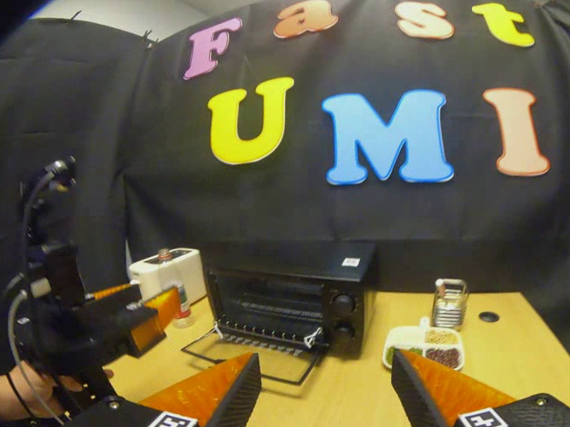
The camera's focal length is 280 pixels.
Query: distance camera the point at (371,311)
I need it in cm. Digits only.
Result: 54.3
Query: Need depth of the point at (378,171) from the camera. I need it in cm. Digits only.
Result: 70.4
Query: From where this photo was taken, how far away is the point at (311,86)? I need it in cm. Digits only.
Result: 77.2
